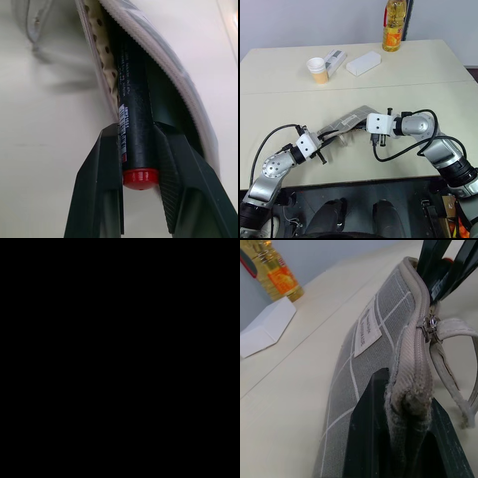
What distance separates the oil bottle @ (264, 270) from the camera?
Somewhere near 55.8cm.
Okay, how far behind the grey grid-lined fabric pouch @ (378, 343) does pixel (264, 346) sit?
Pixel (264, 346) sits 26.3cm further back.
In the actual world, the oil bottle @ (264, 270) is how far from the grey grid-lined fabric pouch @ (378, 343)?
approx 56.3cm
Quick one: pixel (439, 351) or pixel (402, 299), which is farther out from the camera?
Pixel (402, 299) sits farther back.
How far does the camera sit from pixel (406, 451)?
6.0cm or so.
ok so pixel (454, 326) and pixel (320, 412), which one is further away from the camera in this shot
Pixel (320, 412) lies farther out.
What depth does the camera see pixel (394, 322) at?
Its depth is about 12.0cm.
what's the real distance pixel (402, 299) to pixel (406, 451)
Best guess: 8.9cm.
